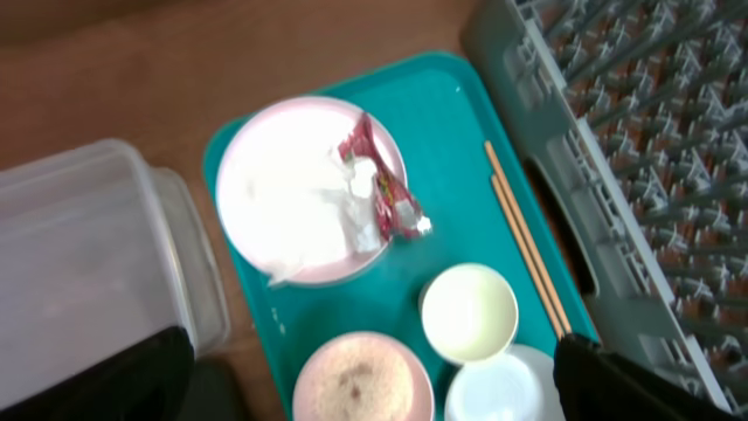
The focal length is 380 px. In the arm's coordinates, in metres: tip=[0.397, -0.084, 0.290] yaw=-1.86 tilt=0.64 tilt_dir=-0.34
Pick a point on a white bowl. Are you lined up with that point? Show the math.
White bowl: pixel (469, 303)
Spot straight below the gripper: (362, 298)
Offset right in the image ≈ 0.086 m
Offset up in the image ≈ -0.001 m
Image right, in the arm's axes = (cos(yaw), sin(yaw)) = (cos(-1.86), sin(-1.86)) = (-0.285, -0.958)
Image up, in the arm's axes = (-sin(yaw), cos(yaw)) = (0.958, -0.285)
Move = offset right · image right + offset up · image up = 0.086 · (-0.285, -0.958) + (-0.001) · (0.958, -0.285) = (-0.025, -0.082) m
Target = tip + move = (0.397, -0.084) + (-0.025, -0.082) = (0.372, -0.166) m
Length of the move = √((-0.025)² + (-0.082)²) = 0.086 m
Lined up (within 0.02 m)? 0.086 ≥ 0.02, so no
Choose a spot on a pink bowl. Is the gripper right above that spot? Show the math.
Pink bowl: pixel (362, 361)
Spot straight below the gripper: (362, 298)
Offset right in the image ≈ 0.001 m
Offset up in the image ≈ -0.059 m
Image right, in the arm's axes = (cos(yaw), sin(yaw)) = (cos(-1.86), sin(-1.86)) = (-0.285, -0.958)
Image up, in the arm's axes = (-sin(yaw), cos(yaw)) = (0.958, -0.285)
Move = offset right · image right + offset up · image up = 0.001 · (-0.285, -0.958) + (-0.059) · (0.958, -0.285) = (-0.057, 0.016) m
Target = tip + move = (0.397, -0.084) + (-0.057, 0.016) = (0.340, -0.068) m
Length of the move = √((-0.057)² + 0.016²) = 0.059 m
Lined up (within 0.02 m)? 0.059 ≥ 0.02, so no
